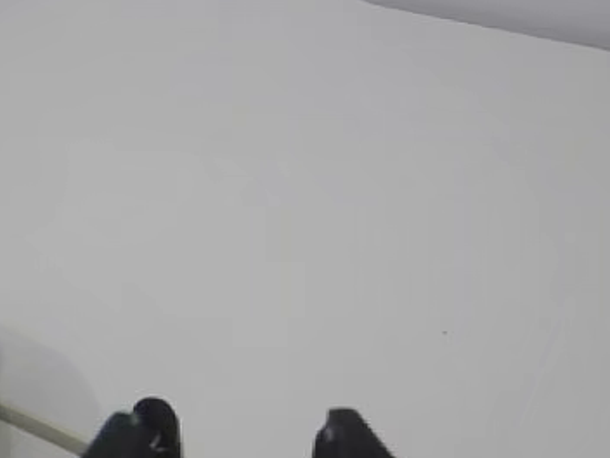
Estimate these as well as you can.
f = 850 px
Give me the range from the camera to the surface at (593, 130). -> 61.8 cm
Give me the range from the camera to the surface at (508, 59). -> 72.1 cm
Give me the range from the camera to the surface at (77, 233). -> 47.3 cm
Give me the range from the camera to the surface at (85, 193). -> 50.9 cm
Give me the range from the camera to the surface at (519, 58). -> 72.6 cm
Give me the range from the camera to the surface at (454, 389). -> 38.9 cm
